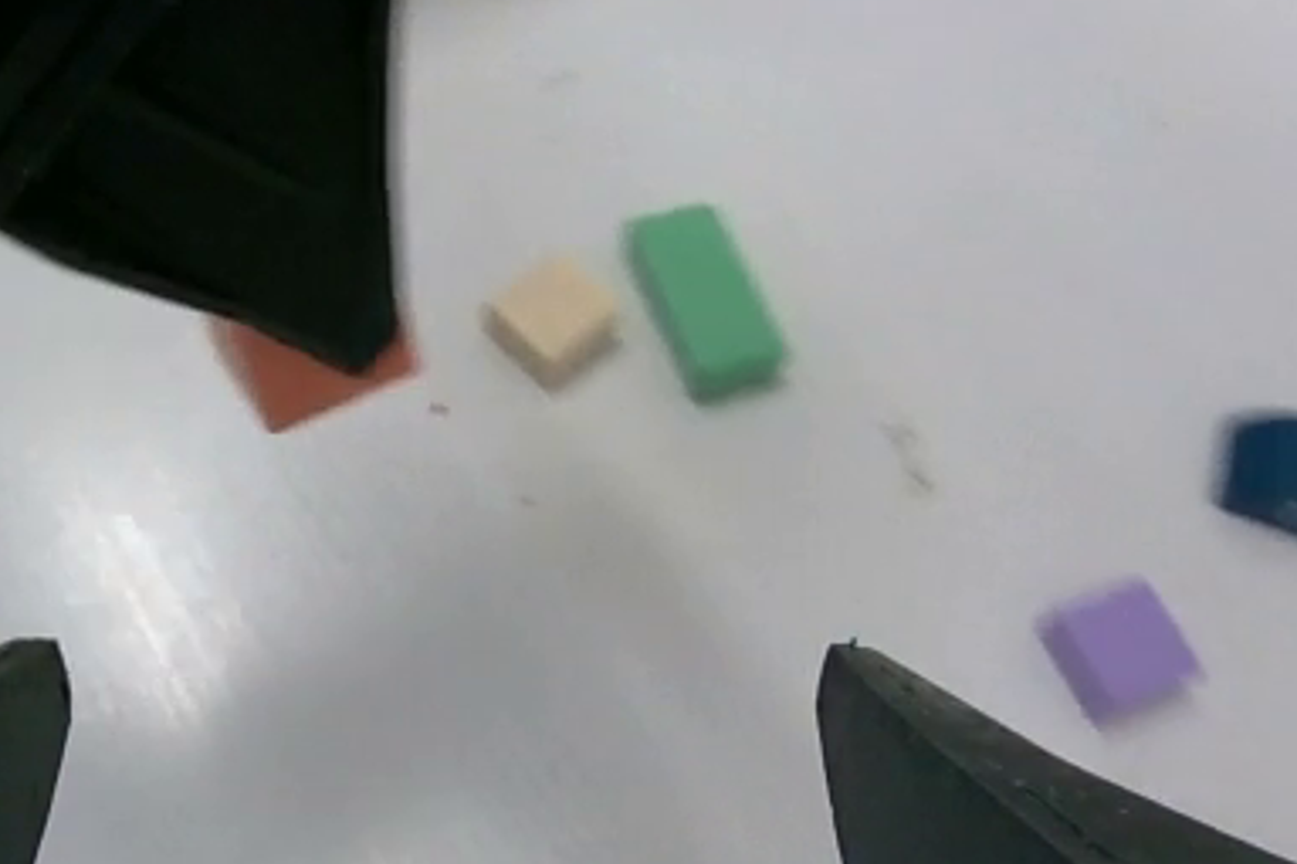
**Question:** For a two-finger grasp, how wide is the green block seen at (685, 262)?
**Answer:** 3 cm

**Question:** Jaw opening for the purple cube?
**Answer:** 3 cm

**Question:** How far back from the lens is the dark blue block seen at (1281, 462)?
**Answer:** 38 cm

